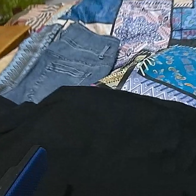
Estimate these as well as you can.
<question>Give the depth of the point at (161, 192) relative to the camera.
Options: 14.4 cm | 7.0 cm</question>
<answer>14.4 cm</answer>
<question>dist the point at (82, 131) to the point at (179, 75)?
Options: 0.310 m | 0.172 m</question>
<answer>0.172 m</answer>
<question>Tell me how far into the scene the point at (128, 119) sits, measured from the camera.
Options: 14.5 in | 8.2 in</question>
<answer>8.2 in</answer>
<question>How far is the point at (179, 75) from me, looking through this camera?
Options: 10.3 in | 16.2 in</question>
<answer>10.3 in</answer>
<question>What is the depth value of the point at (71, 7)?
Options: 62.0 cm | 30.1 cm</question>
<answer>62.0 cm</answer>
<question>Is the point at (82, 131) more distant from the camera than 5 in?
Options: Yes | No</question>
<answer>Yes</answer>
